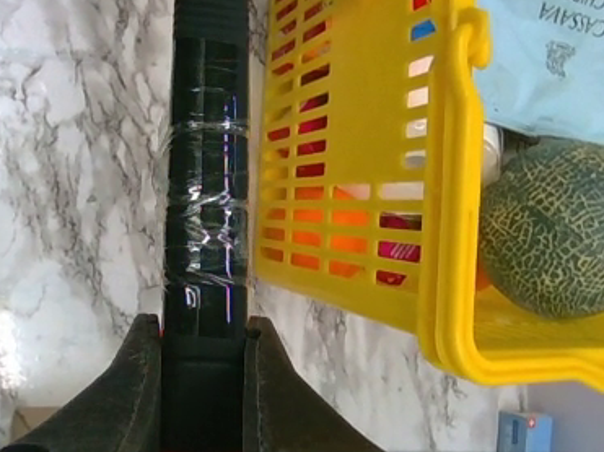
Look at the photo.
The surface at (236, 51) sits 13.5 centimeters from the camera.
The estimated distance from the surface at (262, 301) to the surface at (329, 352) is 7.8 centimeters.
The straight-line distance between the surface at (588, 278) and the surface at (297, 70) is 22.8 centimeters.
